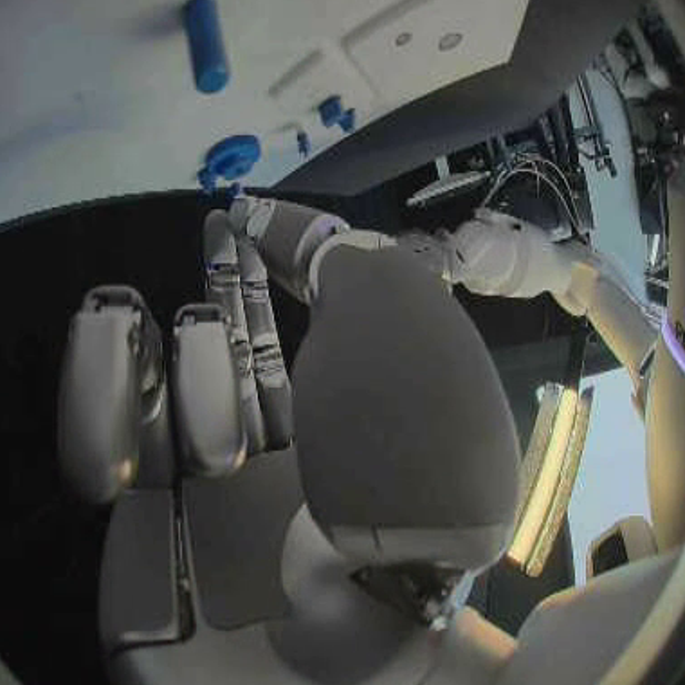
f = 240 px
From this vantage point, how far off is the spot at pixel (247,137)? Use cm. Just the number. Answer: 19
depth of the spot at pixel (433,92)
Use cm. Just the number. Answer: 23
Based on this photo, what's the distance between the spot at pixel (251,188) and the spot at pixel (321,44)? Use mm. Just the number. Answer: 256
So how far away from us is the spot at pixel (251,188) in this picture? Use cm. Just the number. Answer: 33
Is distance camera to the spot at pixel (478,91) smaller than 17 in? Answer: Yep
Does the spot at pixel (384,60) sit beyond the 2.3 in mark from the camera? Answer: Yep
